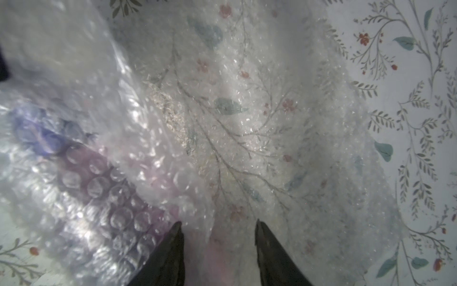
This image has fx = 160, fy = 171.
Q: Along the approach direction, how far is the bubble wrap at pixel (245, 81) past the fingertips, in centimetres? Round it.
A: The bubble wrap at pixel (245, 81) is 9 centimetres ahead.
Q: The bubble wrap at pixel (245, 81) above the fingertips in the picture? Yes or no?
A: Yes.
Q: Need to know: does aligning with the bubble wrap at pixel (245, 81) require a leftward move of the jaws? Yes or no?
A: No.
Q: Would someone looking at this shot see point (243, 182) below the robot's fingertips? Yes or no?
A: No.
